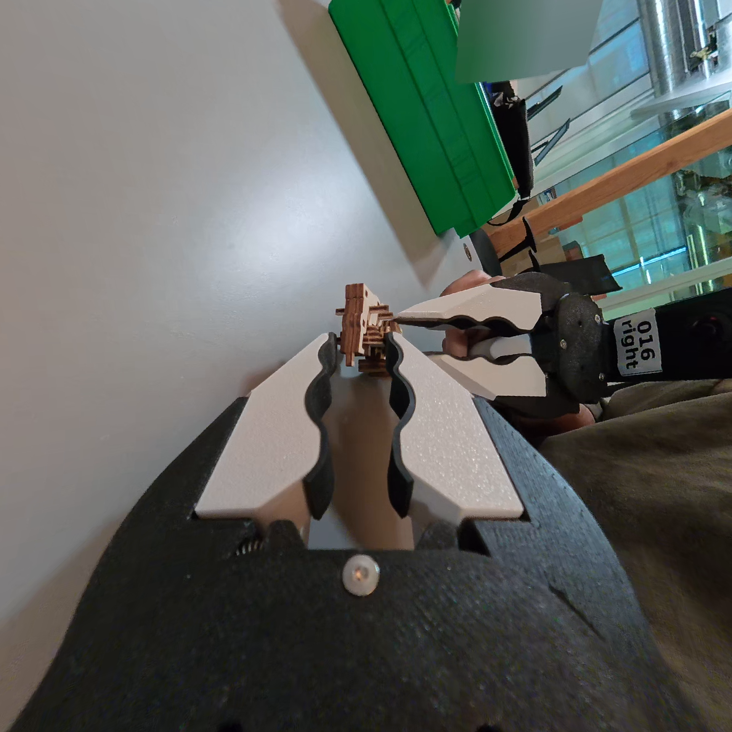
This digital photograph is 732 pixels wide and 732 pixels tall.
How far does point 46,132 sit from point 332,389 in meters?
0.141

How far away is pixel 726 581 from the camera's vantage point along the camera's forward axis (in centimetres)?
16.7

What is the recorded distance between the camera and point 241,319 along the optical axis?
0.137m

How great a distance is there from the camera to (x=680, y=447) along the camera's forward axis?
0.754 feet

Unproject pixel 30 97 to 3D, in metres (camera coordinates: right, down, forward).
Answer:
(-0.106, -0.085, 0.097)

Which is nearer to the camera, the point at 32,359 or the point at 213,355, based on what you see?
the point at 32,359

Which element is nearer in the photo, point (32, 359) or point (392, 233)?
point (32, 359)

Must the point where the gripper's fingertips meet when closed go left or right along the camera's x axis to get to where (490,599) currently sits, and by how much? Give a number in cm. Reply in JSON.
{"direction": "right", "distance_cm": 1.9}

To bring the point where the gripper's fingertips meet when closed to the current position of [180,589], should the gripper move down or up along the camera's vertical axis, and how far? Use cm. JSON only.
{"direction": "down", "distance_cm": 5.2}

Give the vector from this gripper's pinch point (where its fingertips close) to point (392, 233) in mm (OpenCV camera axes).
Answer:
(25, -115, 146)

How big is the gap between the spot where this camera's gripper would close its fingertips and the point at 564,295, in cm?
14.6

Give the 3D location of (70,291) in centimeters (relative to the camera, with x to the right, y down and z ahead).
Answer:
(-8.8, -2.2, 9.1)

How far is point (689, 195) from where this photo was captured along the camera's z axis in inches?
164.02

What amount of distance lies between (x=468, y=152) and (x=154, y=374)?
0.394 m

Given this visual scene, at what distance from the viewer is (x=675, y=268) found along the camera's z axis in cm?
440.5

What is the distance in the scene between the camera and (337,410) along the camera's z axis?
0.169 m

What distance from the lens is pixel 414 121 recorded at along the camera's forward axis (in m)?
0.353

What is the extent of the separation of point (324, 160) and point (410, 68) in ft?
0.654

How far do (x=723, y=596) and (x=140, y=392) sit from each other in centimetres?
29.5

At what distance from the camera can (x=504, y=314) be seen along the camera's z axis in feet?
0.598

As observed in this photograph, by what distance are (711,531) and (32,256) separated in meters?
0.339

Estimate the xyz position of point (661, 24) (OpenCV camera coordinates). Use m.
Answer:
(3.458, -4.003, 3.597)

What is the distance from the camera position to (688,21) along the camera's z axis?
339.7 centimetres

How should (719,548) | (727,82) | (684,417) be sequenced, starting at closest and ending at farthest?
1. (719,548)
2. (684,417)
3. (727,82)

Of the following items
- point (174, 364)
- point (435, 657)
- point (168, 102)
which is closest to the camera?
point (435, 657)

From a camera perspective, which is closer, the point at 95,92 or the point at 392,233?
the point at 95,92

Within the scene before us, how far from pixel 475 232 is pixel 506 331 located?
1893 millimetres
